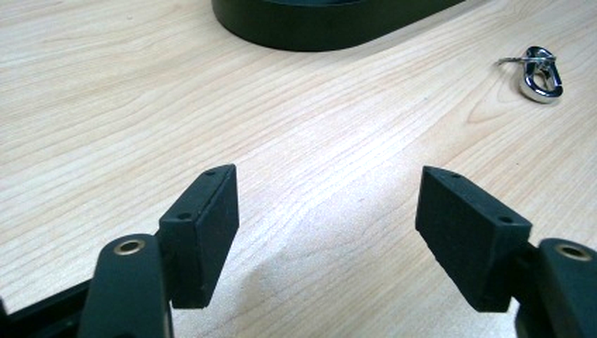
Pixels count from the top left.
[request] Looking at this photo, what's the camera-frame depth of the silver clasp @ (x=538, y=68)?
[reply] About 0.190 meters.
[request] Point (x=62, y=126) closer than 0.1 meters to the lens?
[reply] No.
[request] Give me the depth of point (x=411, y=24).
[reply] About 0.234 meters.
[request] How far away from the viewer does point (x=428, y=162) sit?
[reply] About 0.153 meters.
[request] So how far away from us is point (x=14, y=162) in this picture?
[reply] About 0.148 meters.
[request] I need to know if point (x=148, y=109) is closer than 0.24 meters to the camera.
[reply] Yes.
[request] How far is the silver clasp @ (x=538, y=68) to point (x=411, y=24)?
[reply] About 0.091 meters.
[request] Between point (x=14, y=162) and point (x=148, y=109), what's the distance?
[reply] About 0.066 meters.
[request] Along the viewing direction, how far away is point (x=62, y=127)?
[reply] About 0.162 meters.
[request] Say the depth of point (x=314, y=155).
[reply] About 0.154 meters.
